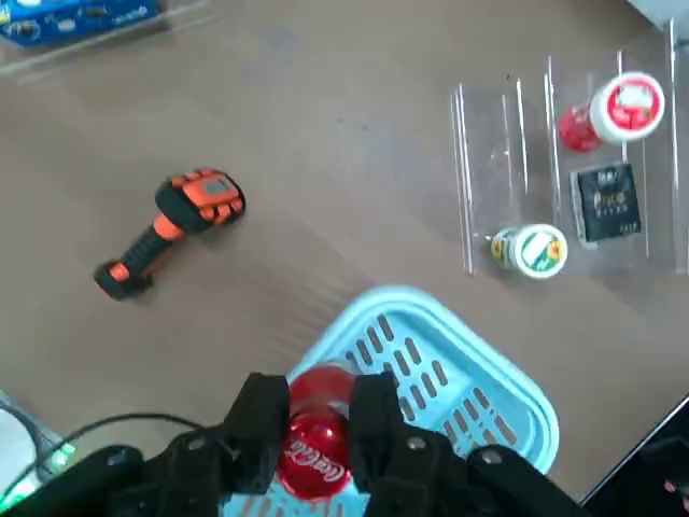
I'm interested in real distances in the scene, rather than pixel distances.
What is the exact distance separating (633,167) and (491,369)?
0.349 meters

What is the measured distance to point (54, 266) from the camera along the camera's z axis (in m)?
0.564

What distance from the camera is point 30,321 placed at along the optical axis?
57.2cm

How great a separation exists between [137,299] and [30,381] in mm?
198

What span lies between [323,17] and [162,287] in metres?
0.409

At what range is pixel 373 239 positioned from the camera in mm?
541

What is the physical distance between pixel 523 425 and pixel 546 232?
0.632 feet

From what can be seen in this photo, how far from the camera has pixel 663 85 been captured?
20.09 inches

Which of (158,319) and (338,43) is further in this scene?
(158,319)

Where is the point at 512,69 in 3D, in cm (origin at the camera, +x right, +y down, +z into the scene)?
(20.7, -24.3, 51.8)

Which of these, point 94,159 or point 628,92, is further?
point 94,159

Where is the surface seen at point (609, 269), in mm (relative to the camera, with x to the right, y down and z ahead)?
(337, 9, 531)

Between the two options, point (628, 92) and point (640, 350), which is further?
point (640, 350)

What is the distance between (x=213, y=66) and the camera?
53.4 centimetres

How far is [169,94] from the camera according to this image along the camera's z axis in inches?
21.23

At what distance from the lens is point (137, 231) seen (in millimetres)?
555

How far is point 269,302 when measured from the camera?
55.3 centimetres

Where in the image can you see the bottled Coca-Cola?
(314,447)
